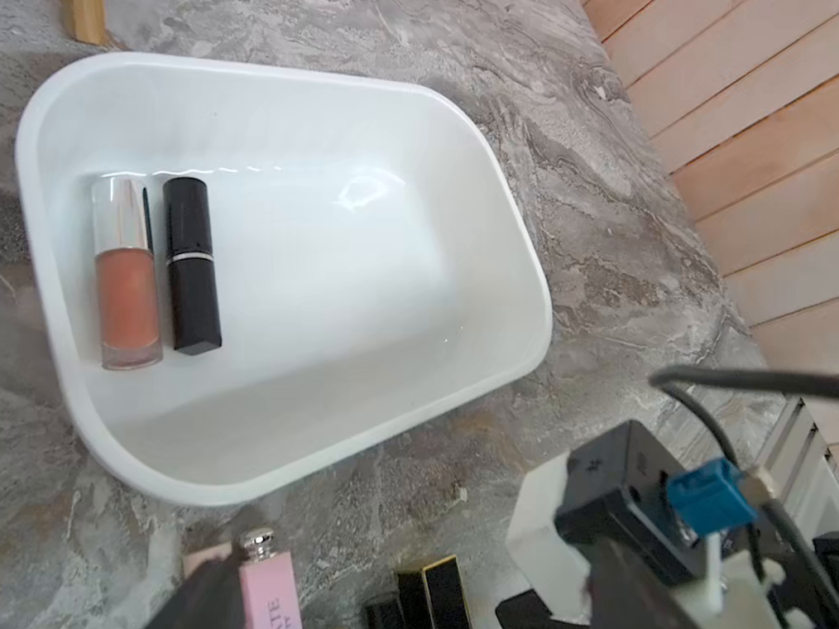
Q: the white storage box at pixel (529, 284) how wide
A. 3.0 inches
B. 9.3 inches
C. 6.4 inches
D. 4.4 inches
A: C.
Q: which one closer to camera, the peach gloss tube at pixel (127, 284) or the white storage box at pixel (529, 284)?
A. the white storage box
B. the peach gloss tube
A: B.
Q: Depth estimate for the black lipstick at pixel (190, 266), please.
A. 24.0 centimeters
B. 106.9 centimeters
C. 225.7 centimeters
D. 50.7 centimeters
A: A.
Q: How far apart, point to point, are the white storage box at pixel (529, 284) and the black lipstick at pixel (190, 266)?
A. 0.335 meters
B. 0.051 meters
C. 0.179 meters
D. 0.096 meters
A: C.
